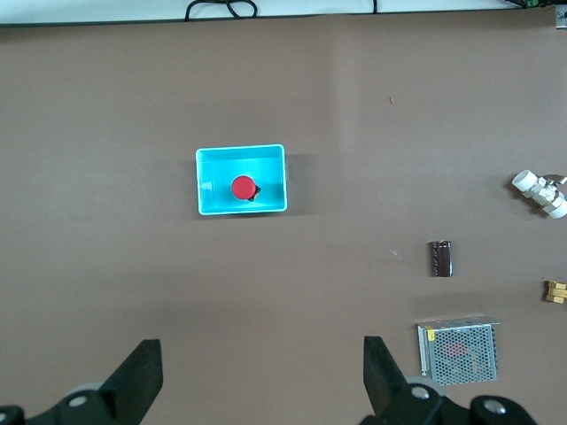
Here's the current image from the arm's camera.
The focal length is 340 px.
How much distance separates the camera from the spot at pixel 286,25? I need it in millimetres. 617
Estimate how far the spot at pixel 28,25 lies from the spot at pixel 494,43 in the physical scene. I need it in millimetres. 849
The spot at pixel 39,401: more than 1000 millimetres from the lens or not? no
Tell me how far it is between the spot at pixel 354,355 and the spot at pixel 286,25. I need it in millimetres. 612
Guess how far the spot at pixel 292,188 is from the lens. I need it in millimetres. 623
What's the range from the camera to the spot at pixel 96,111? I need it in millimetres. 631
is the spot at pixel 354,355 closer than 350 millimetres to the camera no
